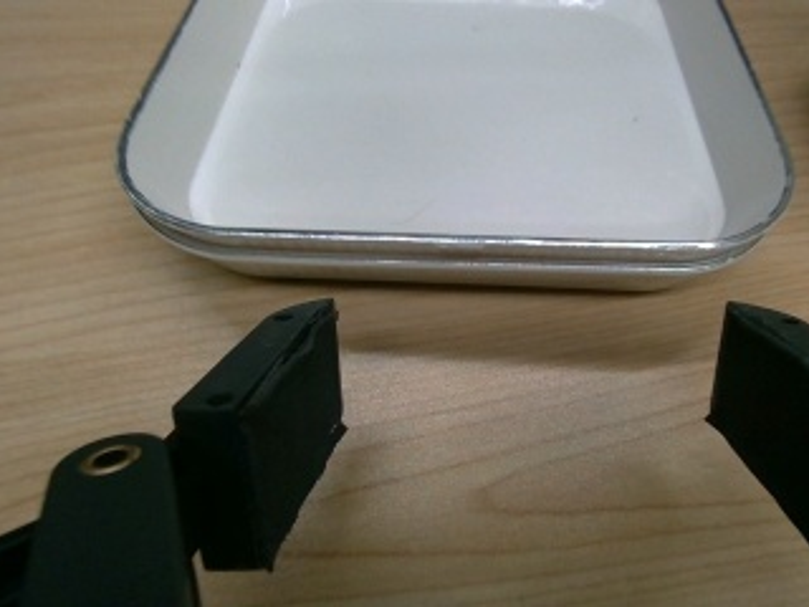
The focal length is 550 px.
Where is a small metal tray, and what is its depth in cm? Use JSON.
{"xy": [506, 142], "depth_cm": 15.6}
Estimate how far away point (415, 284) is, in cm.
13.4
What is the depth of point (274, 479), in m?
0.071
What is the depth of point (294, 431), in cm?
7.7
